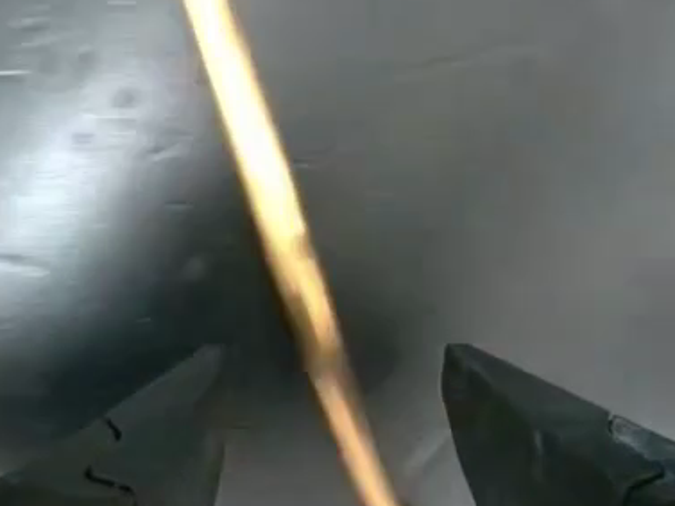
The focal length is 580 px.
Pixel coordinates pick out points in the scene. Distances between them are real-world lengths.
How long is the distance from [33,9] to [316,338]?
7.9 centimetres

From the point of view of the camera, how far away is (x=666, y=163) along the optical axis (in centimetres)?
13.5

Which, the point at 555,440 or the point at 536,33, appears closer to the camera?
the point at 555,440

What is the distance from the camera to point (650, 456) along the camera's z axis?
2.62 inches

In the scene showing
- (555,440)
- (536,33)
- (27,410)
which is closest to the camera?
(555,440)

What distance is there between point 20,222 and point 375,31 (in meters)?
0.076

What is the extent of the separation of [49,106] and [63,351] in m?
0.045

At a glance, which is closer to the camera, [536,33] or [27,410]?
[27,410]

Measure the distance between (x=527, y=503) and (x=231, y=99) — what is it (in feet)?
0.265

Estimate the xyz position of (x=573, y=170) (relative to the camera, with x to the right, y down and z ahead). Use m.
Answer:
(0.050, -0.017, 0.128)

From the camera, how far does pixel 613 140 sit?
0.131 meters

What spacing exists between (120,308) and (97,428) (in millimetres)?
40

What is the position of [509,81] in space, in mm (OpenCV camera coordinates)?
(35, -35, 124)

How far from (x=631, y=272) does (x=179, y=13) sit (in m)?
0.109

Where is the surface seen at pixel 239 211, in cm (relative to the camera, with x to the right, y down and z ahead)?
(-1.9, -0.8, 10.9)

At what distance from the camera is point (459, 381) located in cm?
10.0

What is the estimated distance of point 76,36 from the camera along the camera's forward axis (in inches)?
3.97

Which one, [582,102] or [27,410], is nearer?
[27,410]

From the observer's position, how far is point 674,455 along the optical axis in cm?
6.8

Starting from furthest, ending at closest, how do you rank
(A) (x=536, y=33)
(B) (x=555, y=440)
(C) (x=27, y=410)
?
1. (A) (x=536, y=33)
2. (C) (x=27, y=410)
3. (B) (x=555, y=440)

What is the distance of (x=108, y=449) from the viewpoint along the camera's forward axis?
0.206 feet

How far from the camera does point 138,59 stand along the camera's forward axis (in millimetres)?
104

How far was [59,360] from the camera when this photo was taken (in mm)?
102
